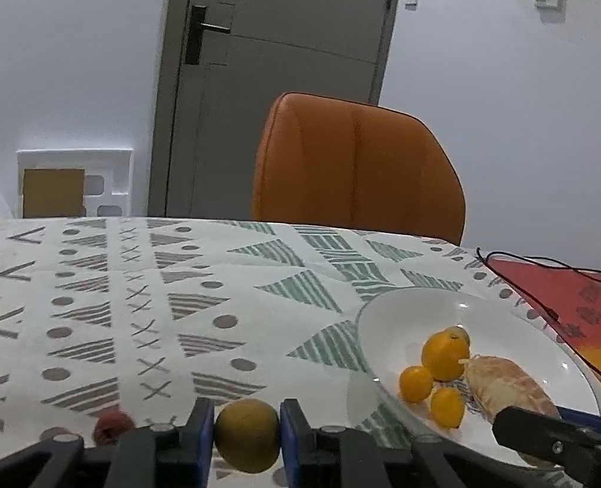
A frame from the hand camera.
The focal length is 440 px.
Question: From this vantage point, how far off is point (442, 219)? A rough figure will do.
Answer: Approx. 0.89m.

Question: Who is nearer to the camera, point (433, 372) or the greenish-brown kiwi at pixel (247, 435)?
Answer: The greenish-brown kiwi at pixel (247, 435).

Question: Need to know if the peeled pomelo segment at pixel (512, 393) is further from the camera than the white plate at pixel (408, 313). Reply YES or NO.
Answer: NO.

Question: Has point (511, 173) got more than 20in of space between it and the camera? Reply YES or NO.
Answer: YES.

